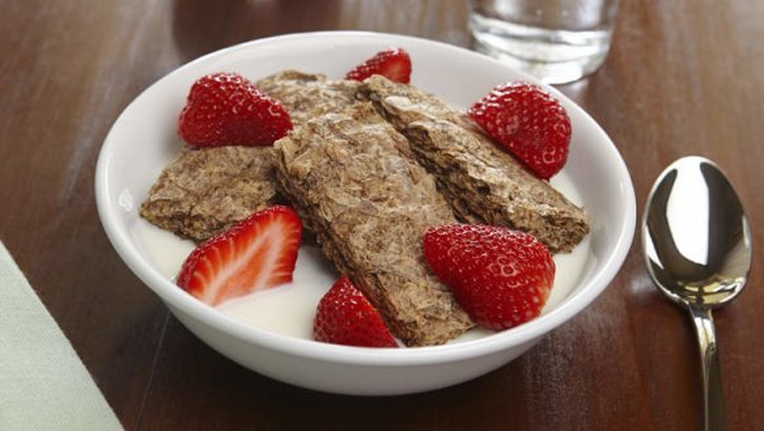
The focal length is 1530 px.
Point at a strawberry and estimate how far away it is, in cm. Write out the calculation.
Location: (492, 271)
Endpoints: (424, 236), (546, 299)
Apparent size = √((546 - 424)² + (299 - 236)²) = 137 px
Physical size ≈ 3.9 cm
Distance from the camera = focal length × physical size / apparent size = 1530 × 3.9 / 137 = 43.6 cm
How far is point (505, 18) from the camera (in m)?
0.62
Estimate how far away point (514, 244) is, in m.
0.44
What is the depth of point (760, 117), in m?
0.60
